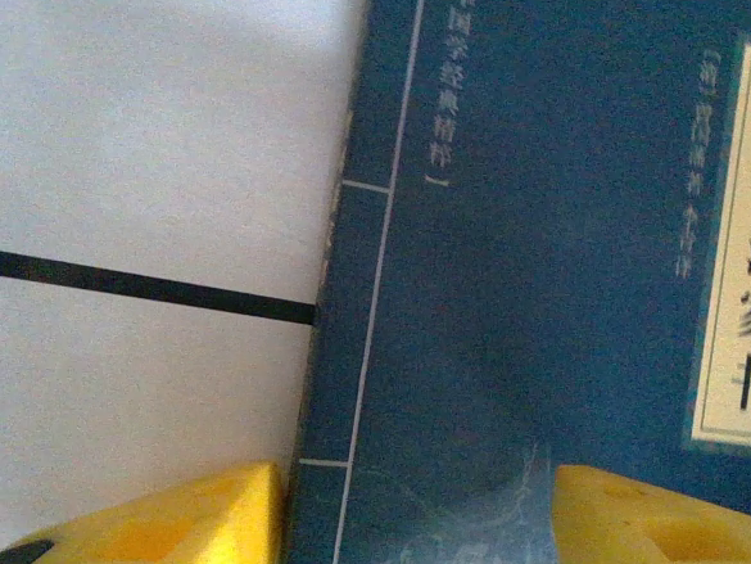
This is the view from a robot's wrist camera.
Which direction, right or left, should a viewer glance to move from the tiles near (154, 161) over to the book near (539, 251) in this picture? right
Trimming a strip off just one side edge, which side, left or right, would you crop to cut out the tiles near (154, 161) but keep the book near (539, 251)? left
